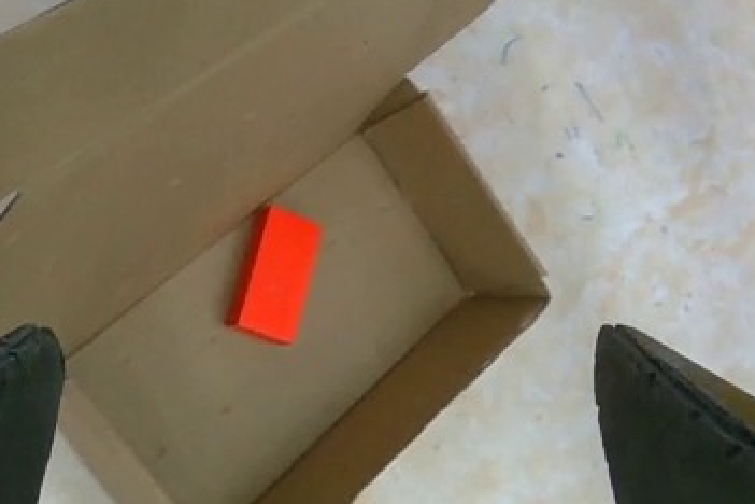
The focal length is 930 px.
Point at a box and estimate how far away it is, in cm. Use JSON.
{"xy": [198, 95], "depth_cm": 23.7}
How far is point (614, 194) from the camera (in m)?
0.477
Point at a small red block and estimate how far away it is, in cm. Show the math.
Position in the image: (287, 235)
Edge pixels: (258, 337), (295, 213)
Size in pixels = √((295 - 258)² + (337 - 213)²) = 129 px
True size ≈ 5.1 cm
Distance from the camera = focal length × true size / size in pixels = 930 × 5.1 / 129 = 36.8 cm
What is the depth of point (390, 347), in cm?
39.5
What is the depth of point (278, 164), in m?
0.340
